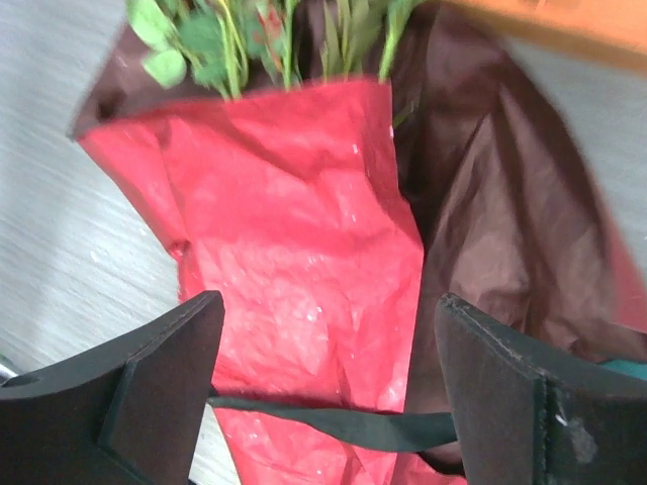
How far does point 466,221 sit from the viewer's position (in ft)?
0.929

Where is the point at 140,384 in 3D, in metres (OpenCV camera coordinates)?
(-0.037, 0.028, 0.088)

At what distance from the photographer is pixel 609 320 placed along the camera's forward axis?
196 millimetres

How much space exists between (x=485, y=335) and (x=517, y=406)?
2.1 cm

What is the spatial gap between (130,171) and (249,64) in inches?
5.05

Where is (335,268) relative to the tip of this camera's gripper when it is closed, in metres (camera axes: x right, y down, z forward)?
(0.007, -0.004, 0.125)

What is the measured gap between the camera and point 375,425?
0.263 m

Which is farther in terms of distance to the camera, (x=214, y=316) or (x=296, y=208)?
(x=296, y=208)

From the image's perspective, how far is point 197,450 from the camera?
17.09 inches

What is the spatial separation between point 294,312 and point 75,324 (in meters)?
0.310

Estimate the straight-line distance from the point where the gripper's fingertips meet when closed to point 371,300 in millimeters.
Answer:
122

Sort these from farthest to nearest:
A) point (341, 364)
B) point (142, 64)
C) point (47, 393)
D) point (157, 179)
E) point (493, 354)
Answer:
1. point (142, 64)
2. point (157, 179)
3. point (341, 364)
4. point (493, 354)
5. point (47, 393)

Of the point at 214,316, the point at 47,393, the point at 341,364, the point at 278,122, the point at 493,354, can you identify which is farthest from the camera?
the point at 341,364

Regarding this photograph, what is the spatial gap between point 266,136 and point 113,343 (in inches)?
7.15

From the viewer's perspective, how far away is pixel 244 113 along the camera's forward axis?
0.251 meters

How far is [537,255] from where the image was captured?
9.76 inches

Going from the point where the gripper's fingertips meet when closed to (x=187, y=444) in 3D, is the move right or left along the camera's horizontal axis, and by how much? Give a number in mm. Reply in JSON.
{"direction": "left", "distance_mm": 37}

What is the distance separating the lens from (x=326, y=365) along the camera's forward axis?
285 mm

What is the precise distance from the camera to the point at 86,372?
0.259 feet

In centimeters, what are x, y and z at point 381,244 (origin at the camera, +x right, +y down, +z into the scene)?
(3.5, 0.1, 25.8)

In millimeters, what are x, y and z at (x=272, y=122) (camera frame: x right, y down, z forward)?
(-29, -67, 248)

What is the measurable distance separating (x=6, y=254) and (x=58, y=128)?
0.161 meters

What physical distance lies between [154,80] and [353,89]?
260 mm

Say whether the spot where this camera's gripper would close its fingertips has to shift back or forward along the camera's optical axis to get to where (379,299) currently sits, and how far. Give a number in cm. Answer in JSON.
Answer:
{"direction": "forward", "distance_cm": 11.5}

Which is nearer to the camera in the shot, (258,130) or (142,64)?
(258,130)

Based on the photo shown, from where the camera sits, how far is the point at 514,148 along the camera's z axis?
0.830ft
